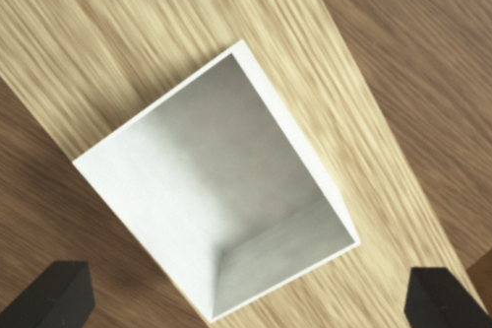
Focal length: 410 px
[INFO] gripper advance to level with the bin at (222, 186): 19.7 cm.
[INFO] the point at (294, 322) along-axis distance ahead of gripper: 20.0 cm.
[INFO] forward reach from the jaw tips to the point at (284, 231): 17.7 cm.
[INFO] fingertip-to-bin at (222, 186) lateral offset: Left: 2.8 cm.
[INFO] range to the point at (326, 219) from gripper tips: 17.8 cm.
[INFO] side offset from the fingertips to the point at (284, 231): Right: 2.1 cm.
